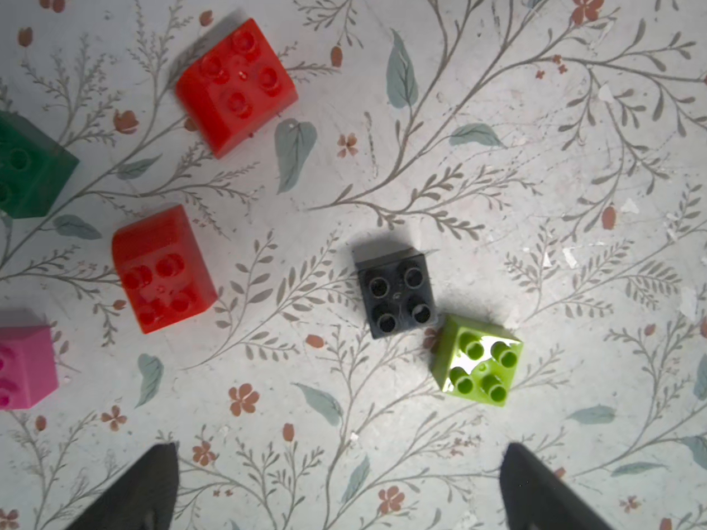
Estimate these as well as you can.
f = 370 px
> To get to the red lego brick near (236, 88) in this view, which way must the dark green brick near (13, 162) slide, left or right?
Right.
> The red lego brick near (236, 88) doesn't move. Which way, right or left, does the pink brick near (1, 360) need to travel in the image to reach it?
Right.
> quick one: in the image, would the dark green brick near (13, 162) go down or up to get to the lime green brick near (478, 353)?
Down.
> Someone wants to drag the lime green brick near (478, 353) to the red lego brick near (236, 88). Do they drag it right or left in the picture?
Left.
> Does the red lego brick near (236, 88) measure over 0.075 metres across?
Nope.
